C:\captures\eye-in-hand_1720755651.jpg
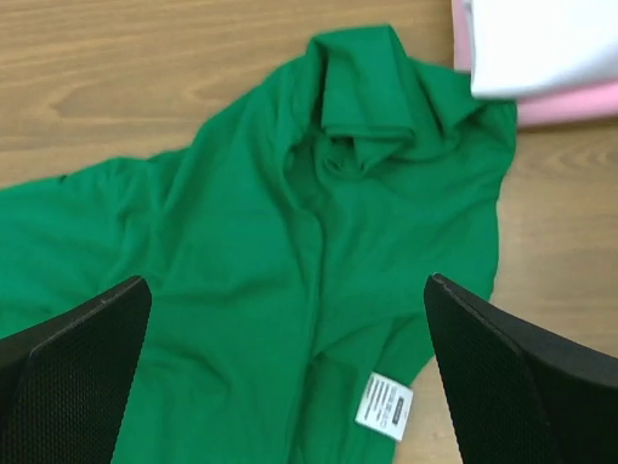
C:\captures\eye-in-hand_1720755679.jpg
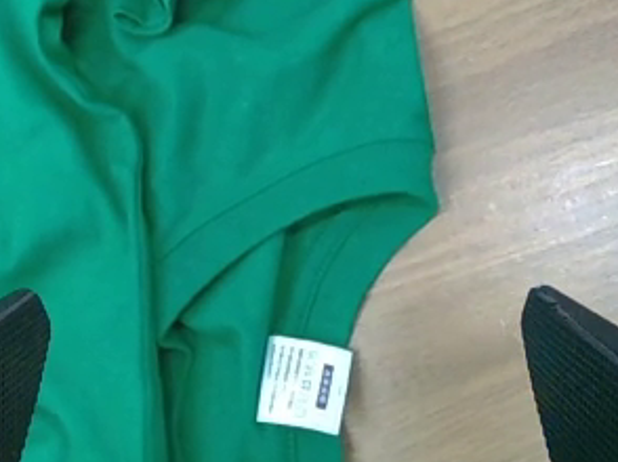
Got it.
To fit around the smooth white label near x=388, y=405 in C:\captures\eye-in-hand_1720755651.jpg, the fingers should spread 0.030 m.
